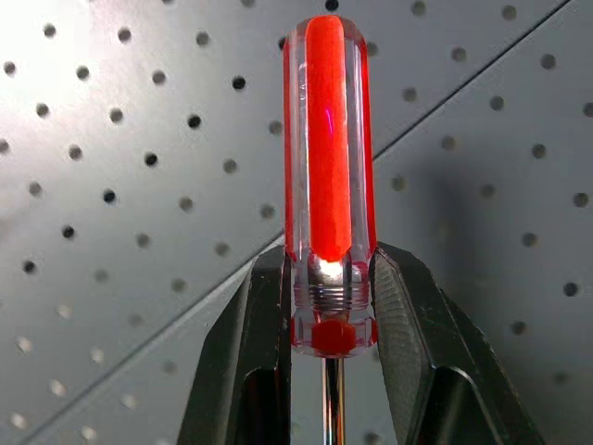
1. Not the pixel distance, the real one: how far is pixel (144,318) from pixel (112,362), in m? Just the number.
0.028
2. Is it pixel (254,42) or pixel (365,58) that's farther from the camera?
pixel (254,42)
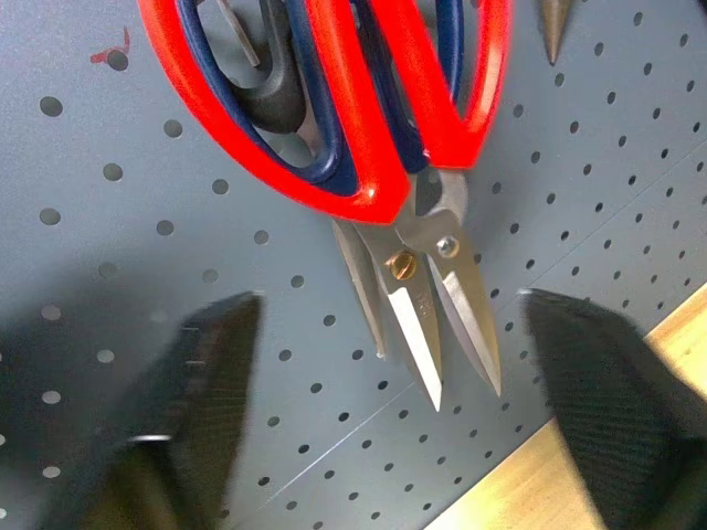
3. Not the pixel distance, the real one: how far is pixel (289,264) from pixel (149,230), in m? Just the number.
0.052
4. Is it pixel (149,230) or pixel (289,264) that's farther from the camera?
pixel (289,264)
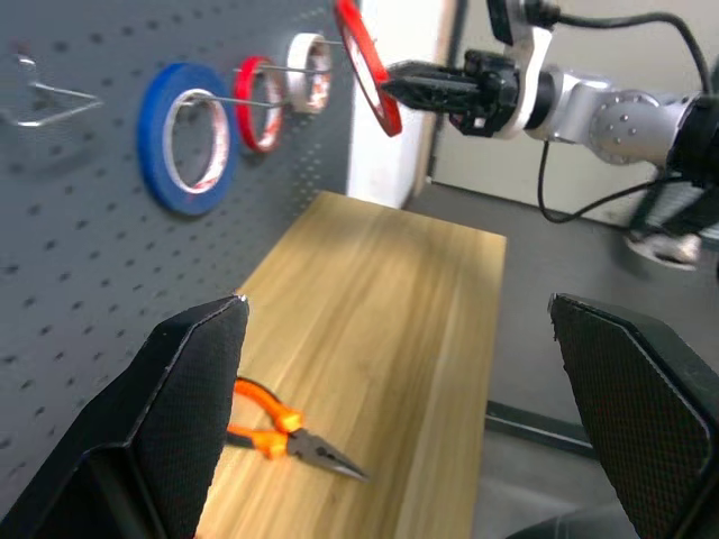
5. Not the pixel distance, the real one: how far is pixel (476,455) from pixel (109,408), in m? Just the number.
0.360
6. Is it pixel (245,283) or pixel (433,505) that's farther from the camera?
pixel (245,283)
